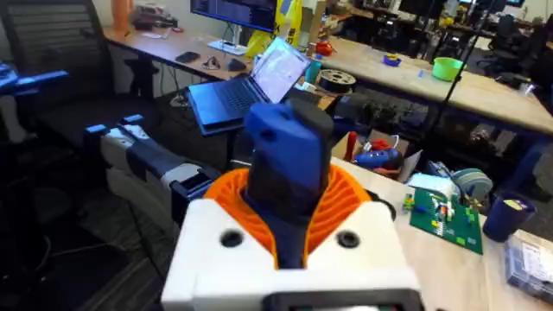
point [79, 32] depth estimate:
178cm
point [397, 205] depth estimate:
78cm
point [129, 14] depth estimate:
207cm
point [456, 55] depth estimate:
259cm
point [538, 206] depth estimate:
240cm
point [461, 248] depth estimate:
68cm
